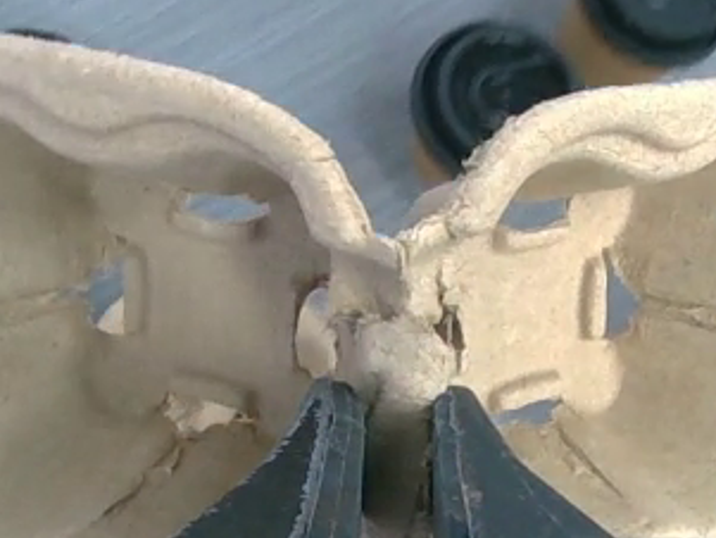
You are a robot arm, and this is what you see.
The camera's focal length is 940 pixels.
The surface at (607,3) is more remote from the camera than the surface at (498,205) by 34 cm.
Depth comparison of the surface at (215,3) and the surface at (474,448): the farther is the surface at (215,3).
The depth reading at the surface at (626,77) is 51 cm.
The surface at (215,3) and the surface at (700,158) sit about 44 cm from each other.
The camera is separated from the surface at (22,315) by 18 cm.
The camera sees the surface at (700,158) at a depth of 16 cm.
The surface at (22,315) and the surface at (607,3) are 38 cm apart.
